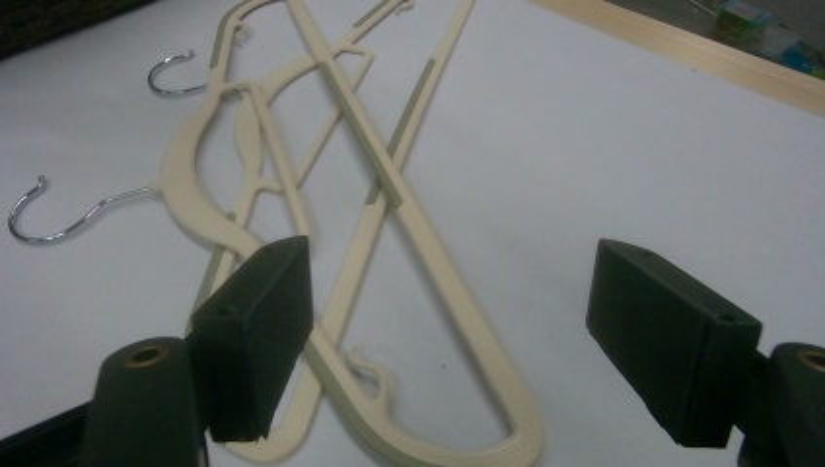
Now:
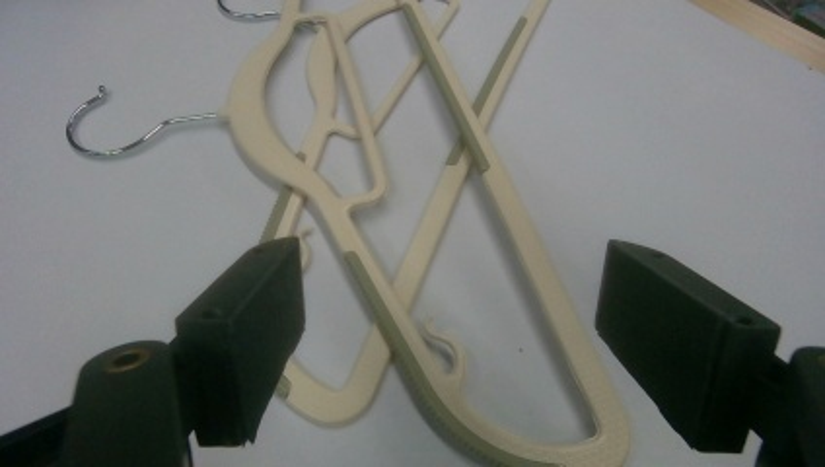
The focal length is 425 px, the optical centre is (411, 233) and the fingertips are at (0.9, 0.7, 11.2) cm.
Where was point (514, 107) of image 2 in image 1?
[426, 144]
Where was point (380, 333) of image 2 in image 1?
[310, 370]
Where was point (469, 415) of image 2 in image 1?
[395, 434]
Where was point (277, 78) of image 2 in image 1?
[206, 146]
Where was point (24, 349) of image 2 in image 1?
out of view
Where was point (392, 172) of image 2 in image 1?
[316, 219]
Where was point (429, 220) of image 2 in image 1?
[351, 258]
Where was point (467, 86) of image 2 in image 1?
[382, 130]
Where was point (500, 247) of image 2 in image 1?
[419, 273]
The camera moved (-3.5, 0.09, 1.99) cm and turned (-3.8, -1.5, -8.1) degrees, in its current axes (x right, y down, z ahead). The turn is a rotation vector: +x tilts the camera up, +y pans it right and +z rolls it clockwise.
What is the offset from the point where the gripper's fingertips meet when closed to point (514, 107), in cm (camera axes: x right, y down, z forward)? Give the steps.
Match in image 1: (426, 144)
Lens distortion: small
With the camera's turn undone = (426, 144) rotated by (3.8, 1.5, 8.1) degrees = (452, 118)
Shift in x = 452 - 514 = -62 px
Pixels from centre = 452 - 411 = 41 px
Depth = (focal length * move right - pixels from centre * move ahead) / shift = (425 * (-3.5) - 41 * 1.99) / (-62) = (-1487.5 - 81.59) / (-62) = -1569.09 / (-62) = 25.3 cm
Right of the camera = (x - centre x) * depth / focal length = (514 - 411) * 25.3 / 425 = 6.1 cm
Down from the camera = (y - centre y) * depth / focal length = (107 - 233) * 25.3 / 425 = -7.5 cm
From the fingertips = (right, down, depth) - fingertips = (6.1, -7.5, 25.3) - (0.9, 0.7, 11.2) = (5.2, -8.2, 14.1) cm
Is that point where the fingertips would close? no
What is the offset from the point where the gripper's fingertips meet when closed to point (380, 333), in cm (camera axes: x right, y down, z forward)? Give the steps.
Match in image 1: (310, 370)
Lens distortion: small
With the camera's turn undone = (310, 370) rotated by (3.8, 1.5, 8.1) degrees = (307, 325)
Shift in x = 307 - 380 = -73 px
Pixels from centre = 307 - 411 = -104 px
Depth = (focal length * move right - pixels from centre * move ahead) / shift = (425 * (-3.5) - (-104) * 1.99) / (-73) = (-1487.5 - (-206.96)) / (-73) = -1280.54 / (-73) = 17.5 cm
Right of the camera = (x - centre x) * depth / focal length = (380 - 411) * 17.5 / 425 = -1.3 cm
Down from the camera = (y - centre y) * depth / focal length = (333 - 233) * 17.5 / 425 = 4.1 cm
From the fingertips = (right, down, depth) - fingertips = (-1.3, 4.1, 17.5) - (0.9, 0.7, 11.2) = (-2.2, 3.4, 6.3) cm
Is that point where the fingertips would close? no
